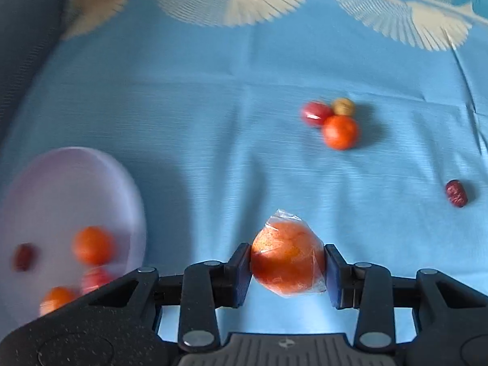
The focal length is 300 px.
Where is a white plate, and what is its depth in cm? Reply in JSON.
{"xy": [75, 187], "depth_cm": 25.7}
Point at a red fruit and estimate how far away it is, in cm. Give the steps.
Position in the image: (315, 113)
Edge pixels: (306, 122), (325, 103)
Apparent size = sqrt((325 - 306)^2 + (122 - 103)^2) = 27 px
Physical size: about 2.8 cm
Distance from the camera = focal length * physical size / apparent size = 300 * 2.8 / 27 = 31.1 cm
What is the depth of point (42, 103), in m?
0.302
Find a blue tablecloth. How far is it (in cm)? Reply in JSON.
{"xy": [217, 134], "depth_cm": 30.9}
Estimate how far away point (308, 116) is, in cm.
30.9
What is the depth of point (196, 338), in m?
0.060
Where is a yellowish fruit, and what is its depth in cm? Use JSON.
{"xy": [344, 107], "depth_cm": 31.2}
